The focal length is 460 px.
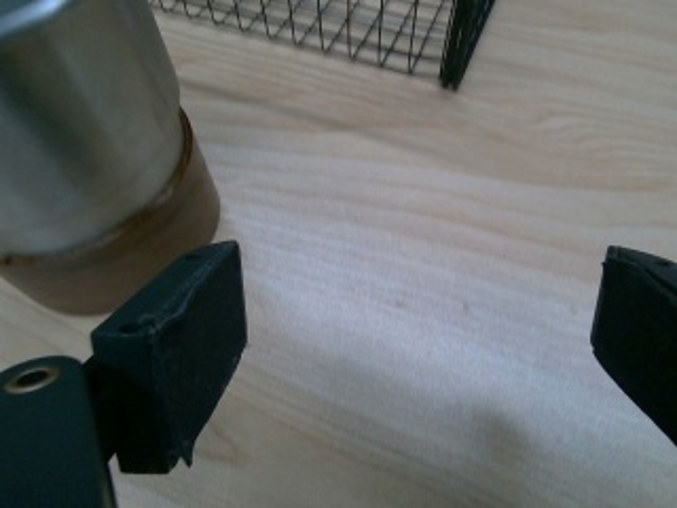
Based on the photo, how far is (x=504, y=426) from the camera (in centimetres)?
12.0

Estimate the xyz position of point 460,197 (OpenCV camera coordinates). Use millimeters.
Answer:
(43, -20, 160)

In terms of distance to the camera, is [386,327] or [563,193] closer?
[386,327]

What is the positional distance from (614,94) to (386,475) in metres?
0.177

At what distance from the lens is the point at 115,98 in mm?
96

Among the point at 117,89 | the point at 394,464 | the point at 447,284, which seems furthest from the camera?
the point at 447,284

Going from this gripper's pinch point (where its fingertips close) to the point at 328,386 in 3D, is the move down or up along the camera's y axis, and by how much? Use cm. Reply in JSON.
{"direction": "down", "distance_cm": 3.0}

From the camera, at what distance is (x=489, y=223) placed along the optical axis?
15.3cm

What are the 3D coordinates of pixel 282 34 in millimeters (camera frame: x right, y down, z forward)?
(-25, -100, 213)

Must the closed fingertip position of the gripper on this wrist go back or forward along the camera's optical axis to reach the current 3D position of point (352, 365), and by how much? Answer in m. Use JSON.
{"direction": "forward", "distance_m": 0.020}

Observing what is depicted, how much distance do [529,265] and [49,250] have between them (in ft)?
0.440

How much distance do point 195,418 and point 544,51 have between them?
20.9 centimetres

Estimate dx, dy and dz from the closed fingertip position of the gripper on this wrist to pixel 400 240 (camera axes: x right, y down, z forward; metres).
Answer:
(0.002, -0.011, 0.041)

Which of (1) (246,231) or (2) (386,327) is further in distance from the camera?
(1) (246,231)

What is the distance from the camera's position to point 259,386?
12.9 centimetres

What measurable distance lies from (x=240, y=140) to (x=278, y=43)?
6.1 cm

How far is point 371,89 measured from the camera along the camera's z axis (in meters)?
0.191

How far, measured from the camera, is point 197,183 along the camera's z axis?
141 mm

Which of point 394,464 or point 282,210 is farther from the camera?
point 282,210

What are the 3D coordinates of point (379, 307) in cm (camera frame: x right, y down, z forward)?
(1.3, 1.6, 14.0)

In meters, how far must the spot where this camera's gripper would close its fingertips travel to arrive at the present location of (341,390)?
0.040

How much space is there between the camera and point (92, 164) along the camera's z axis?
101 mm

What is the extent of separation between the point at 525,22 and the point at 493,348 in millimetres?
168

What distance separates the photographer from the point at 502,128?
0.580 feet

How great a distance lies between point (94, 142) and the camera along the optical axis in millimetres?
98

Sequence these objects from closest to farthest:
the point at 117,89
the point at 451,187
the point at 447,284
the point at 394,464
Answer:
the point at 117,89, the point at 394,464, the point at 447,284, the point at 451,187
